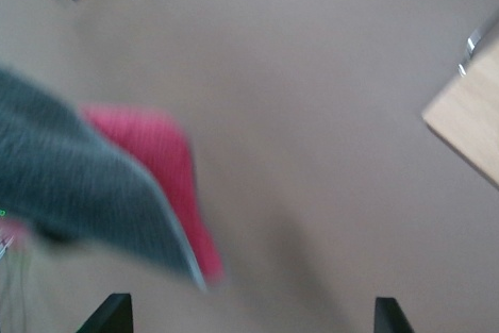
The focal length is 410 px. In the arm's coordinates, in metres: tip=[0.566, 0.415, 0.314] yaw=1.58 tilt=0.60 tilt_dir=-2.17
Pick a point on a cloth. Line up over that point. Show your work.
Cloth: at (59, 176)
Where the gripper would land: (419, 266)
Error right in the picture ≈ -0.142 m
Error up in the picture ≈ 0.065 m
Picture right, in the arm's axes = (cos(yaw), sin(yaw)) = (cos(1.58), sin(1.58)) = (-0.009, 1.000)
Picture up, in the arm's axes = (-sin(yaw), cos(yaw)) = (-1.000, -0.009)
Move = error right * picture right + error up * picture up = -0.142 * (-0.009, 1.000) + 0.065 * (-1.000, -0.009) = (-0.064, -0.143) m
Goal = tip + move = (0.566, 0.415) + (-0.064, -0.143) = (0.502, 0.272) m
Distance to move = sqrt((-0.064)^2 + (-0.143)^2) = 0.157 m
Lined up before moving (within 0.02 m)? 0.157 >= 0.02, so no
